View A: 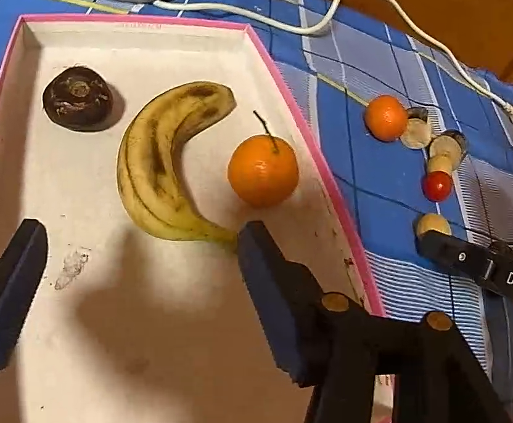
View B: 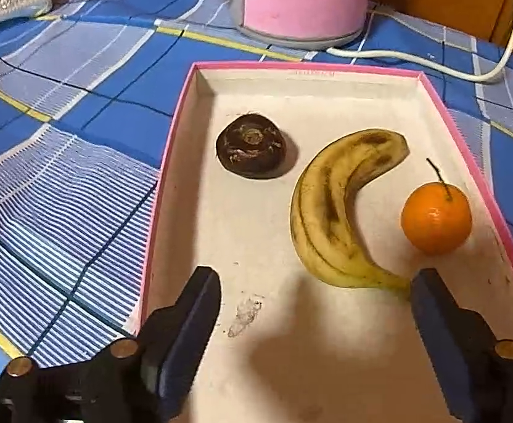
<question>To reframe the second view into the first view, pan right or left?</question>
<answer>right</answer>
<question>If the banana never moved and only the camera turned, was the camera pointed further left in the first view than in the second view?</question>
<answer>no</answer>
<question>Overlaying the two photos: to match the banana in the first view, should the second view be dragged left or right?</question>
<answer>left</answer>
